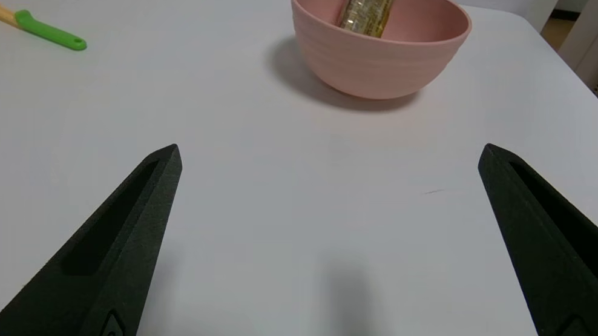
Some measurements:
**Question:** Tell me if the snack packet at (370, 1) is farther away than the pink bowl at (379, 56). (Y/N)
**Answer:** Y

